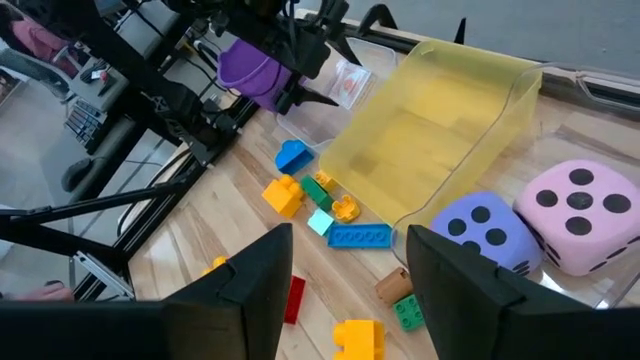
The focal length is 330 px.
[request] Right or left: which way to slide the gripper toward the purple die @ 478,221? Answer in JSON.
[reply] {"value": "right"}
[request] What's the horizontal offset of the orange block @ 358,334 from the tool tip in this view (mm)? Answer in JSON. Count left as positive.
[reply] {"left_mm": -33}
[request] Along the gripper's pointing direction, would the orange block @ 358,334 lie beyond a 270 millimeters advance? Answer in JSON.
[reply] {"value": false}
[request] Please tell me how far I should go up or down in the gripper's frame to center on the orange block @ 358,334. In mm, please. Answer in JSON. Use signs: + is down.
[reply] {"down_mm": 243}
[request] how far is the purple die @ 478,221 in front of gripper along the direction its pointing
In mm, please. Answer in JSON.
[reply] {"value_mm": 185}
